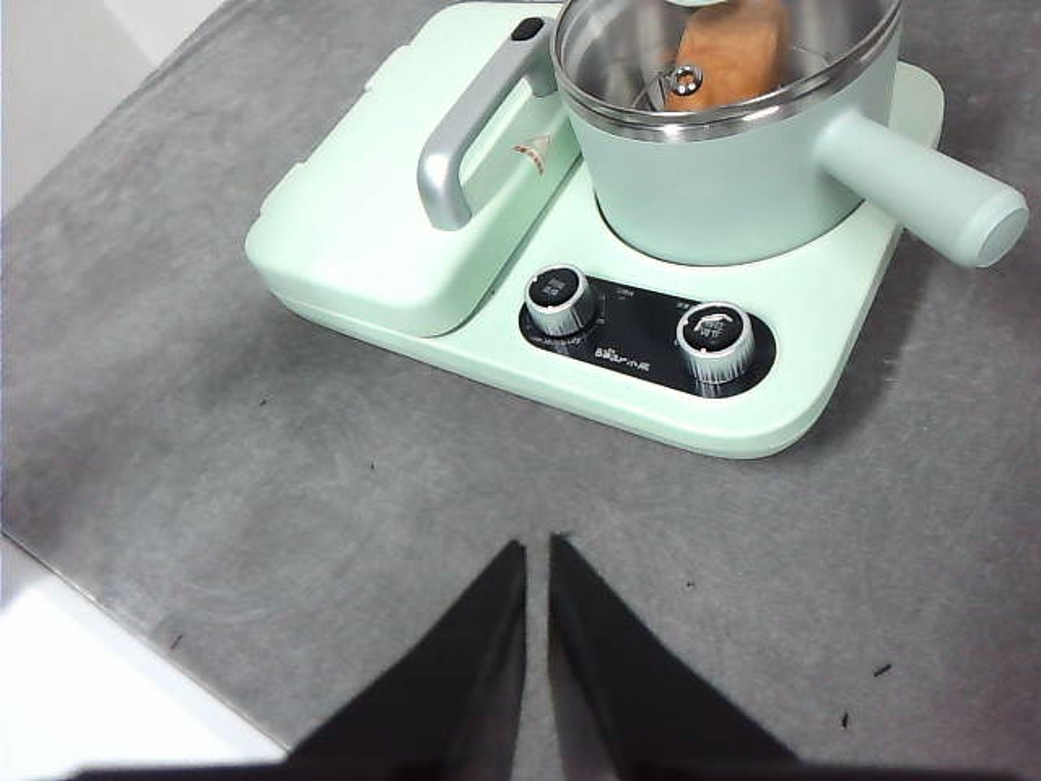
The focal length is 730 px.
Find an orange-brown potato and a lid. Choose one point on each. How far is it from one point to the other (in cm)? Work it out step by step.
Orange-brown potato: at (736, 39), depth: about 33.5 cm
Lid: at (648, 69), depth: about 36.0 cm
Difference across the image: about 3.6 cm
Depth difference = 36.0 - 33.5 = 2.5 cm
Straight-line distance = sqrt(difference across the image^2 + depth difference^2) = sqrt(3.6^2 + 2.5^2) = 4.4 cm
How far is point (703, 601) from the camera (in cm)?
33.8
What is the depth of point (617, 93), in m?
0.363
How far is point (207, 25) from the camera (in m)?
0.871
